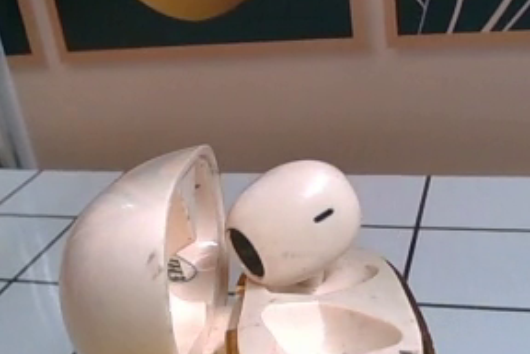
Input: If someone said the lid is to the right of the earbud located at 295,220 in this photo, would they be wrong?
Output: yes
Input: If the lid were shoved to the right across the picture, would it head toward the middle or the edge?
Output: the middle
